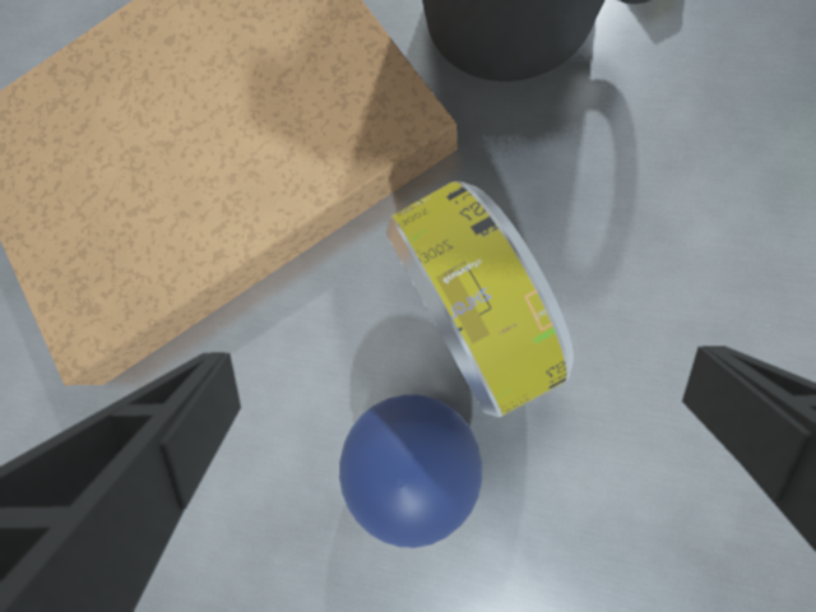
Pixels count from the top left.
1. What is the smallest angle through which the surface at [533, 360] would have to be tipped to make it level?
44°.
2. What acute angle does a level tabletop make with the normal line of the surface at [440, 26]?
4°.
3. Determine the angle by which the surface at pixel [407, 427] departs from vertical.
52°.
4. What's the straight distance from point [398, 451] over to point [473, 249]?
74 mm.
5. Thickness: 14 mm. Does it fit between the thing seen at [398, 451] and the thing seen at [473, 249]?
No.
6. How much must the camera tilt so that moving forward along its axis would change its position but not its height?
78°.
